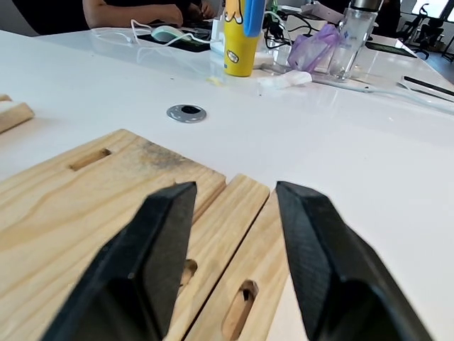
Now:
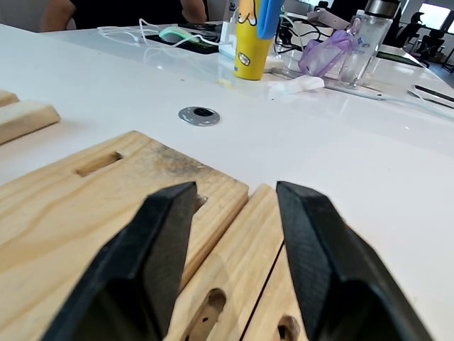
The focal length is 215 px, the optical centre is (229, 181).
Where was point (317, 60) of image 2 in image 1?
[305, 54]
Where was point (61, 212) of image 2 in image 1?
[56, 201]
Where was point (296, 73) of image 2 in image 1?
[285, 68]
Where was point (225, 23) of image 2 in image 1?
[215, 21]
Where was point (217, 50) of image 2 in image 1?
[209, 48]
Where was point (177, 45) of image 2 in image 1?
[169, 44]
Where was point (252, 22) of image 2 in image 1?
[239, 20]
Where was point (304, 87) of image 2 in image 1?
[292, 82]
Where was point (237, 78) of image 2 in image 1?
[227, 75]
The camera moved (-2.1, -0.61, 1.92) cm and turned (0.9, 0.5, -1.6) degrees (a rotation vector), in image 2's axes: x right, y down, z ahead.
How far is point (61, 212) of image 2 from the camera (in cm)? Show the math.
Match in image 1: (56, 201)
Lens distortion: small
With the camera's turn undone = (56, 201) rotated by (-0.9, -0.5, 1.6) degrees = (52, 200)
Disparity in y = 200 - 212 = -12 px
Pixels from centre = 200 - 181 = 19 px
Depth = (focal length × move down - pixels from centre × move ahead) / disparity = (215 × (-0.61) - 19 × 1.92) / (-12) = (-131.15 - 36.48) / (-12) = -167.63 / (-12) = 14.0 cm
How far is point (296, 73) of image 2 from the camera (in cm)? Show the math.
Match in image 1: (285, 68)
Lens distortion: small
With the camera's turn undone = (285, 68) rotated by (-0.9, -0.5, 1.6) degrees = (286, 74)
Disparity in x = 286 - 296 = -10 px
Pixels from centre = 286 - 229 = 57 px
Depth = (focal length × move right - pixels from centre × move ahead) / disparity = (215 × (-2.1) - 57 × 1.92) / (-10) = (-451.5 - 109.44) / (-10) = -560.94 / (-10) = 56.1 cm
